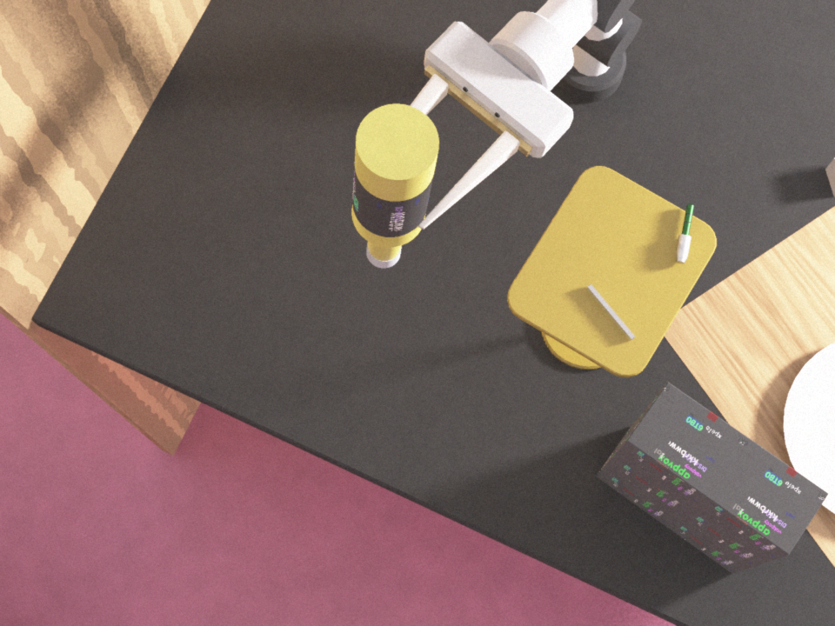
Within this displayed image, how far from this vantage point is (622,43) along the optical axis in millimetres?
1293

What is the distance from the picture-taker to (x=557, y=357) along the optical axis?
1.322 meters

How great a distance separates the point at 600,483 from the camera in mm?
1294

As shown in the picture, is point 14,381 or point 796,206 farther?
point 14,381

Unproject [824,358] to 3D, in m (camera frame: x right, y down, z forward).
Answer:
(0.400, 0.045, 1.311)

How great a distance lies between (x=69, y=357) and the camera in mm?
1490

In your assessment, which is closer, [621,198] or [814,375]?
[621,198]

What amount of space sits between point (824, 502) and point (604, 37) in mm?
492

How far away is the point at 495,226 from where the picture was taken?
1364 mm

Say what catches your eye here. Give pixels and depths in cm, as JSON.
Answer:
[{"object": "plug", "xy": [684, 236], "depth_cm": 114.7}, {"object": "box", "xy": [711, 483], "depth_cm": 108.8}]

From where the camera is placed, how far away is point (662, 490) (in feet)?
3.829

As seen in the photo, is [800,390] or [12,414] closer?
[800,390]

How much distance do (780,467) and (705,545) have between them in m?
0.177

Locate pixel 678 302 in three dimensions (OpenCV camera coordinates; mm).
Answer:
(224, -9, 1144)

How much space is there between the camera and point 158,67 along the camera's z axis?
1.376 metres

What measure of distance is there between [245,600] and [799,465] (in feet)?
3.432

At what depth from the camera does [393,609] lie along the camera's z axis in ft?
6.744

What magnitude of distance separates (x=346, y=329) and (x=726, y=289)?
38.5 centimetres
